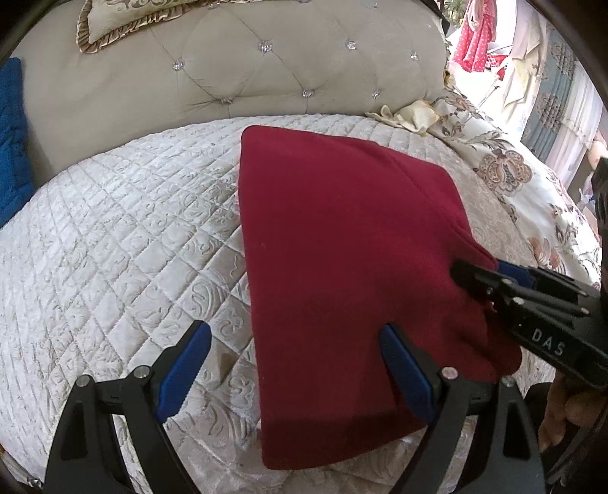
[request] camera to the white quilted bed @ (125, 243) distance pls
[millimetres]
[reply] 188 mm
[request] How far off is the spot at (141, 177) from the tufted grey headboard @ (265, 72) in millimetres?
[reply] 275 mm
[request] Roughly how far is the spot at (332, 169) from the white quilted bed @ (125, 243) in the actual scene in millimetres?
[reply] 206 mm
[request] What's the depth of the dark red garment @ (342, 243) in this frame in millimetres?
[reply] 133 mm
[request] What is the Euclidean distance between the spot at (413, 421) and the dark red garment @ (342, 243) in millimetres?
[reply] 108 mm
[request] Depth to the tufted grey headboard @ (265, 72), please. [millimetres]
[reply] 310 mm
